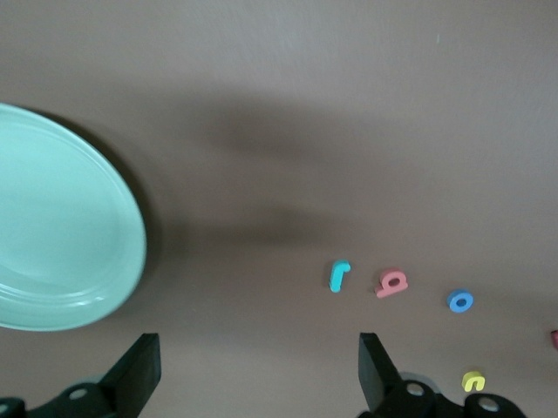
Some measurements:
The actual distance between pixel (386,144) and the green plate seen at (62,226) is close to 11.3 inches.
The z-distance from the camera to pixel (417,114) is 10.9 inches.
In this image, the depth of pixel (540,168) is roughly 11.9 inches.
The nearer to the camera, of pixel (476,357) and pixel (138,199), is pixel (138,199).
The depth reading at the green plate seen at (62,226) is 11.3 inches.
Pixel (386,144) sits 11.2 inches from the camera.
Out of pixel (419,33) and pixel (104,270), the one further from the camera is pixel (104,270).
